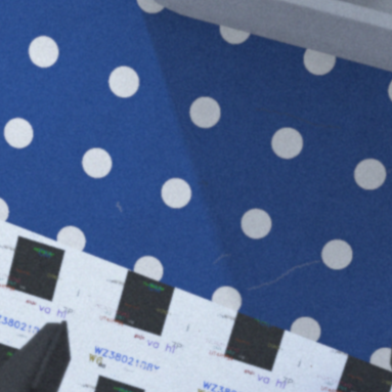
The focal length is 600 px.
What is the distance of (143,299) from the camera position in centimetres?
108.9

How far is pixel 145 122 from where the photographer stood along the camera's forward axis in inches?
7.46

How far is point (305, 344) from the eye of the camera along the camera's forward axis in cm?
105.8

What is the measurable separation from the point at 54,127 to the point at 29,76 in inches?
0.71

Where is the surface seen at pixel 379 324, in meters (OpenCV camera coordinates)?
(0.058, 0.041, 0.188)

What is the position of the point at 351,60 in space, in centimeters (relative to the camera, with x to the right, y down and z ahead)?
(4.7, -4.1, 17.8)

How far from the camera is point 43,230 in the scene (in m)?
0.20

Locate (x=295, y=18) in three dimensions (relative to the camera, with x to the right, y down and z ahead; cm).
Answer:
(2.1, -3.8, 12.7)

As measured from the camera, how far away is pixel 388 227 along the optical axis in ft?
0.60

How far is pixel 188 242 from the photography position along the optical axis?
19.3 centimetres

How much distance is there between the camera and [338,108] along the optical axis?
180mm

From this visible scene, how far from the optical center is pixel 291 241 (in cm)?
18.8

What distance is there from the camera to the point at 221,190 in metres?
0.19
